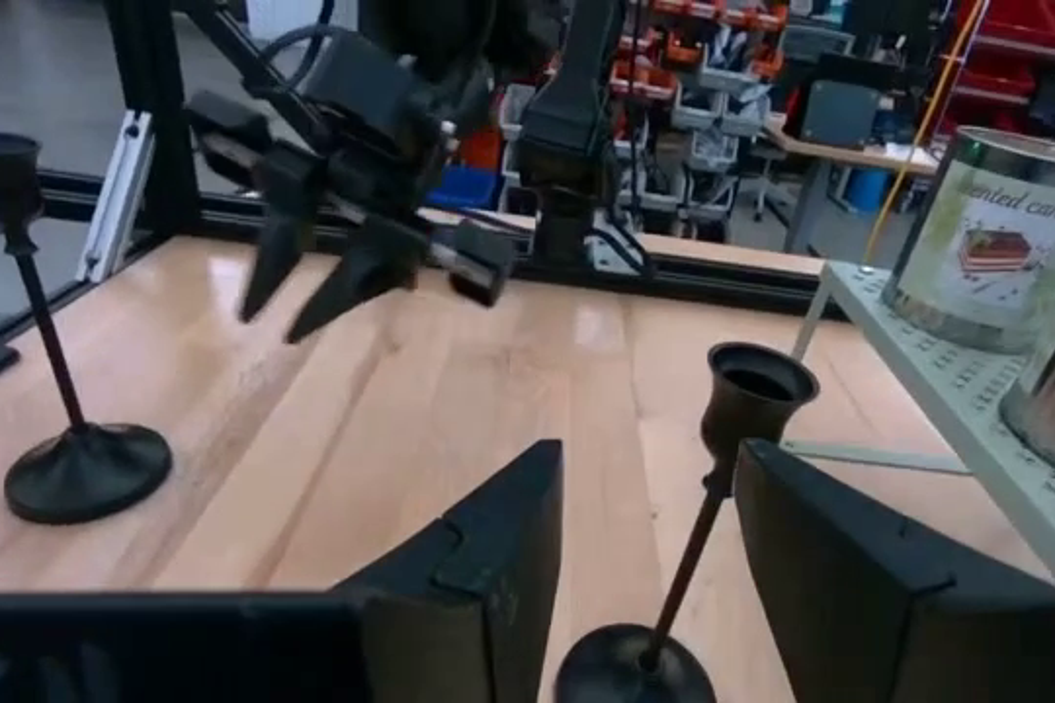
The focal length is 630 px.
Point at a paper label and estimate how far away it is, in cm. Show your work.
Position in the image: (1009, 231)
Edges: (974, 320), (1033, 184)
Span in pixels = sqrt((1033 - 974)^2 + (320 - 184)^2) = 148 px
True span ≈ 6.3 cm
Depth = focal length * true span / span in pixels = 630 * 6.3 / 148 = 26.8 cm
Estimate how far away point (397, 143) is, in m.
0.294
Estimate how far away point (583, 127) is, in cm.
53.3
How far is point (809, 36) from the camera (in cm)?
349.2
